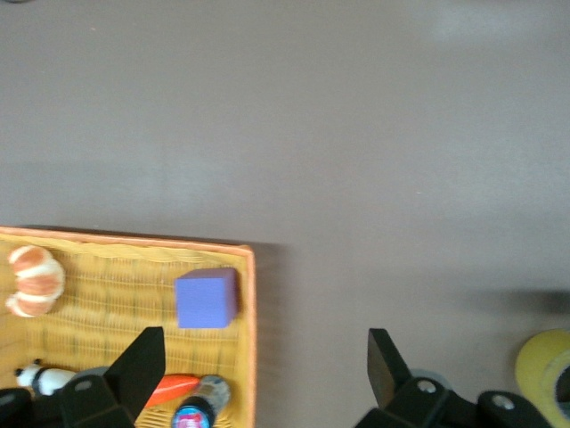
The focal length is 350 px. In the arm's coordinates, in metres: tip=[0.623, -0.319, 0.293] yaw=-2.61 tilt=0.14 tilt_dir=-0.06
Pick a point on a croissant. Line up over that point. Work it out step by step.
Croissant: at (40, 276)
Where the gripper would land: (305, 261)
Offset right in the image ≈ -0.349 m
Offset up in the image ≈ -0.015 m
Image right, in the arm's axes = (cos(yaw), sin(yaw)) = (cos(-2.61), sin(-2.61)) = (-0.862, -0.507)
Image up, in the arm's axes = (-sin(yaw), cos(yaw)) = (0.507, -0.862)
Move = offset right × image right + offset up × image up = -0.349 × (-0.862, -0.507) + (-0.015) × (0.507, -0.862) = (0.293, 0.190) m
Goal = tip + move = (0.623, -0.319) + (0.293, 0.190) = (0.916, -0.129) m
Length of the move = √(0.293² + 0.190²) = 0.349 m
Lined up to begin with (within 0.02 m)? 0.349 ≥ 0.02, so no
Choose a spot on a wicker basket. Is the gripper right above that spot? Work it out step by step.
Wicker basket: at (119, 293)
Where the gripper would land: (305, 261)
Offset right in the image ≈ -0.265 m
Offset up in the image ≈ -0.046 m
Image right, in the arm's axes = (cos(yaw), sin(yaw)) = (cos(-2.61), sin(-2.61)) = (-0.862, -0.507)
Image up, in the arm's axes = (-sin(yaw), cos(yaw)) = (0.507, -0.862)
Move = offset right × image right + offset up × image up = -0.265 × (-0.862, -0.507) + (-0.046) × (0.507, -0.862) = (0.205, 0.174) m
Goal = tip + move = (0.623, -0.319) + (0.205, 0.174) = (0.828, -0.145) m
Length of the move = √(0.205² + 0.174²) = 0.269 m
Lined up (within 0.02 m)? 0.269 ≥ 0.02, so no
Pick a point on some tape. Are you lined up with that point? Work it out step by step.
Tape: at (543, 360)
Where the gripper would land: (305, 261)
Offset right in the image ≈ 0.271 m
Offset up in the image ≈ -0.108 m
Image right, in the arm's axes = (cos(yaw), sin(yaw)) = (cos(-2.61), sin(-2.61)) = (-0.862, -0.507)
Image up, in the arm's axes = (-sin(yaw), cos(yaw)) = (0.507, -0.862)
Move = offset right × image right + offset up × image up = 0.271 × (-0.862, -0.507) + (-0.108) × (0.507, -0.862) = (-0.288, -0.044) m
Goal = tip + move = (0.623, -0.319) + (-0.288, -0.044) = (0.335, -0.363) m
Length of the move = √((-0.288)² + (-0.044)²) = 0.291 m
Lined up (within 0.02 m)? 0.291 ≥ 0.02, so no
